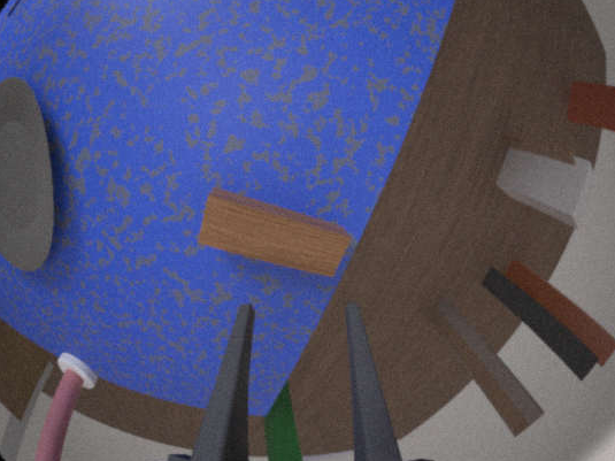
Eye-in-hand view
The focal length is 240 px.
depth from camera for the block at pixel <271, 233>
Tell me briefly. The block at pixel <271, 233> sits 7.8 inches from the camera.
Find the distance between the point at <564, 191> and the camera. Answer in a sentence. The image puts the point at <564, 191> at a depth of 32.2 inches.
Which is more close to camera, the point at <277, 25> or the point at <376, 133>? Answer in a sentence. In the comparison between the point at <277, 25> and the point at <376, 133>, the closer to the camera is the point at <277, 25>.
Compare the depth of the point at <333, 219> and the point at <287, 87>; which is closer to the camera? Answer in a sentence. Between the point at <333, 219> and the point at <287, 87>, the one closer to the camera is the point at <287, 87>.
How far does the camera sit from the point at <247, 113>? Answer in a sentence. The point at <247, 113> appears at a camera distance of 7.2 inches.
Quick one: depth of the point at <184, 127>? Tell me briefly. The point at <184, 127> is at a depth of 6.9 inches.
